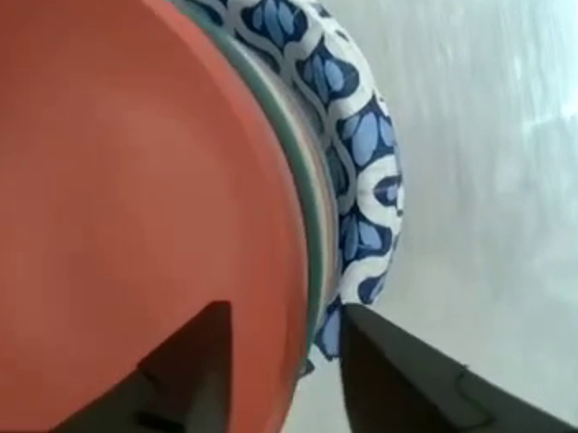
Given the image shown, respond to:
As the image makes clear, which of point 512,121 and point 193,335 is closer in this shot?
point 193,335

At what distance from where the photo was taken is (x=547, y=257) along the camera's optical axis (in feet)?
0.804

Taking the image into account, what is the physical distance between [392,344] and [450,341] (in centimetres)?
19.1

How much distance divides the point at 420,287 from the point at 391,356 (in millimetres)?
188

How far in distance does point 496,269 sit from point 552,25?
0.342 ft

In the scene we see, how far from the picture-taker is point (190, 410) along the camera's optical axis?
62 millimetres

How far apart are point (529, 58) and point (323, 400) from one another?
0.189 metres

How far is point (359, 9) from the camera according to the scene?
0.247 metres

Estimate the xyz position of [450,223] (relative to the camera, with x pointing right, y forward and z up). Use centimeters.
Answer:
(7.3, 25.3, -0.3)

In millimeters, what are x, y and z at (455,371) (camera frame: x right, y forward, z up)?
(23, 75, -21)

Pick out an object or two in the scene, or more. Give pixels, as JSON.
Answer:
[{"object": "red bowl", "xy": [13, 183]}]

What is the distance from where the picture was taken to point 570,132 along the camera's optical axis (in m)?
0.235

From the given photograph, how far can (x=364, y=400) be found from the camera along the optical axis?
0.288ft

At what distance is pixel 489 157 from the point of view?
0.244 metres

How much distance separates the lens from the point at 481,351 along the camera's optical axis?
0.259 m

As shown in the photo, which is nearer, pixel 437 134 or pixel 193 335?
pixel 193 335

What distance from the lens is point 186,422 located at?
0.193 feet
